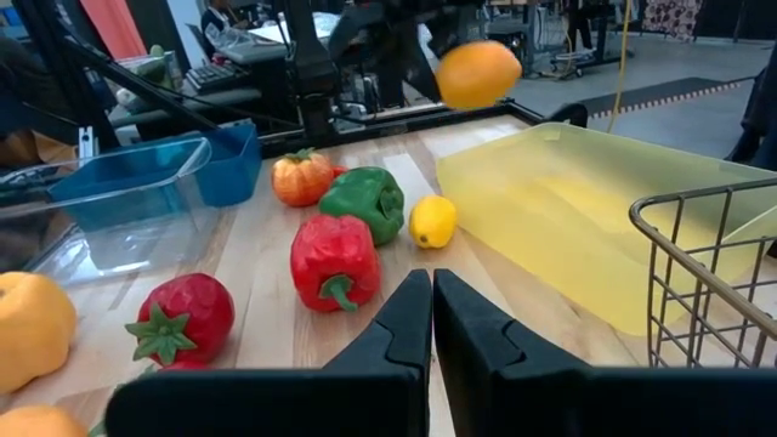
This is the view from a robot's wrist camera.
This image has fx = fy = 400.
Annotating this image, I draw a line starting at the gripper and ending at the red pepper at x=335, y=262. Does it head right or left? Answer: Left
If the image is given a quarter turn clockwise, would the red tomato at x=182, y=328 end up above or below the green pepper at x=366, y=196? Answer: Above
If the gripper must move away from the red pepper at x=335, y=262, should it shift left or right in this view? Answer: Right
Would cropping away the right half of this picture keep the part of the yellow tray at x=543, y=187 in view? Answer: No
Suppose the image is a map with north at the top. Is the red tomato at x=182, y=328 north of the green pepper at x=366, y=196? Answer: No
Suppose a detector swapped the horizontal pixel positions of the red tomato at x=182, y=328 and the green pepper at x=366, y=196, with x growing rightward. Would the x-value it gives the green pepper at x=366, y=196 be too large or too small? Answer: Too small
